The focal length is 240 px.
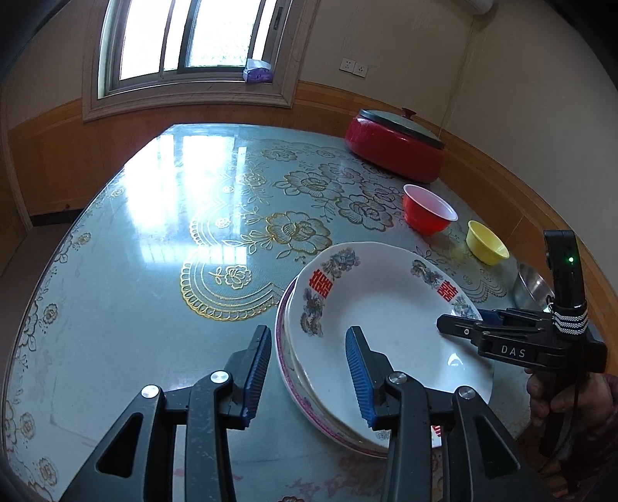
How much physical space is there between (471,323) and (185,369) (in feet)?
0.819

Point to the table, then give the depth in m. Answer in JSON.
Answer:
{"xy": [155, 239], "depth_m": 0.249}

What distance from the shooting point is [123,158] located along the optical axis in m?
1.072

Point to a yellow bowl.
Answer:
(487, 243)

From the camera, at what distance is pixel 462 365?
0.561 ft

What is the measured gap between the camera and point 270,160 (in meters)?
0.480

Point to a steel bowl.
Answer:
[531,288]

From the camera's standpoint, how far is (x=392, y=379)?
3.02 inches

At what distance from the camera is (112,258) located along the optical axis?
211 mm

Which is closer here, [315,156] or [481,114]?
[315,156]

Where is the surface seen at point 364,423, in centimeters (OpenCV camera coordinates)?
(3.4, 9.2, 11.7)

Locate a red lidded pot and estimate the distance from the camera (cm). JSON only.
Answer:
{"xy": [394, 145], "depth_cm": 55.2}

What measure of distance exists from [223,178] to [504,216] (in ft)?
4.764

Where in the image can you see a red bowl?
(427, 209)

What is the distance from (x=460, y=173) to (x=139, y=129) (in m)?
2.134

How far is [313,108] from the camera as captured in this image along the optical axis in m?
1.185

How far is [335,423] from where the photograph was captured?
11.7 cm

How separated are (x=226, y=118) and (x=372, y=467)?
1.530m

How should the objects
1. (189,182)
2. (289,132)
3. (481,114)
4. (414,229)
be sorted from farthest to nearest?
(481,114)
(289,132)
(414,229)
(189,182)

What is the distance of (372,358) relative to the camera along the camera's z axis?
3.66 inches

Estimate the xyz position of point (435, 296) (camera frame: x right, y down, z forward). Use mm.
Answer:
(137, 30, 227)

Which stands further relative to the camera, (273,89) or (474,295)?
(273,89)
